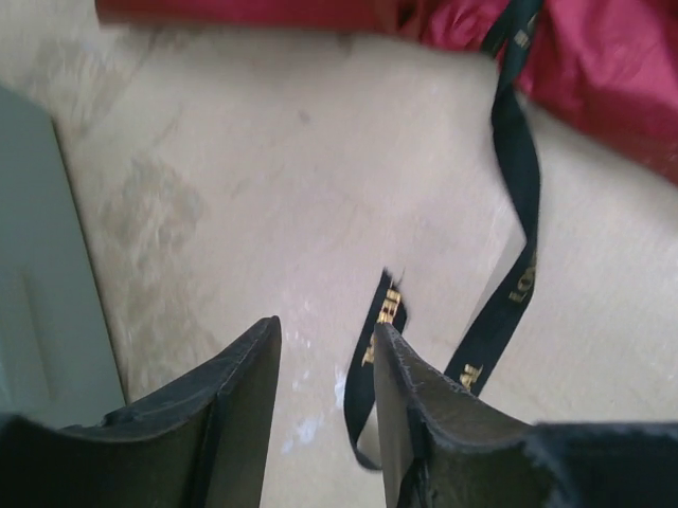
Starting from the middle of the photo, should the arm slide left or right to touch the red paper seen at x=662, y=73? right
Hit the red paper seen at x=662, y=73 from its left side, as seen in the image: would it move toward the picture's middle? no
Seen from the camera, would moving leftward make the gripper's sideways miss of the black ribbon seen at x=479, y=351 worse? yes
